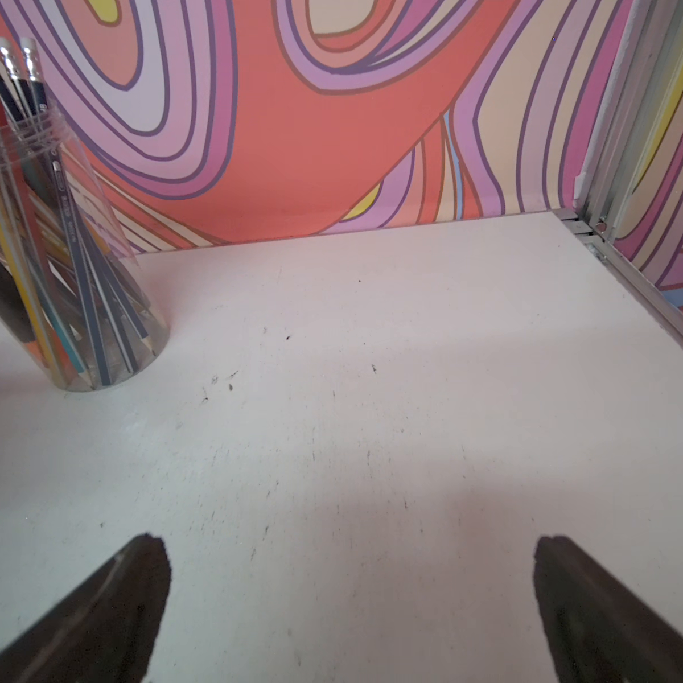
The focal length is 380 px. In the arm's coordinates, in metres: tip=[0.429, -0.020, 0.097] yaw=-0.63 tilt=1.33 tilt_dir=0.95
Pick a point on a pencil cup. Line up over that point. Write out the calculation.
Pencil cup: pixel (6, 197)
Spot straight below the gripper: (369, 658)
Gap right in the image ≈ -0.177 m
Gap up in the image ≈ 0.149 m
Image right, in the arm's axes = (cos(yaw), sin(yaw)) = (cos(-0.63), sin(-0.63)) = (0.808, -0.589)
Image up, in the arm's axes = (-sin(yaw), cos(yaw)) = (0.589, 0.808)
Move = gap right × image right + gap up × image up = -0.177 × (0.808, -0.589) + 0.149 × (0.589, 0.808) = (-0.055, 0.225) m
New position = tip + move = (0.429, -0.020) + (-0.055, 0.225) = (0.374, 0.205) m
Length of the move = √((-0.055)² + 0.225²) = 0.232 m
Already lined up (within 0.02 m)? 0.232 ≥ 0.02, so no
